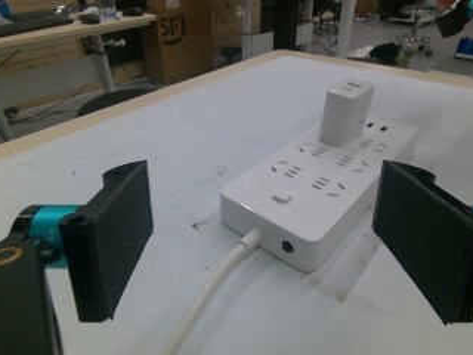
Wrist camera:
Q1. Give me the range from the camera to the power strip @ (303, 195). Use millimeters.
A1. About 238 millimeters.

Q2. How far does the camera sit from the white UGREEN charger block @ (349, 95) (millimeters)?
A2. About 270 millimeters.

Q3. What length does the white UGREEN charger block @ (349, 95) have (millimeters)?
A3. About 62 millimeters.

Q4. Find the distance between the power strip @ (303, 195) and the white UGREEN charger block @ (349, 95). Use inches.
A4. About 4 inches.

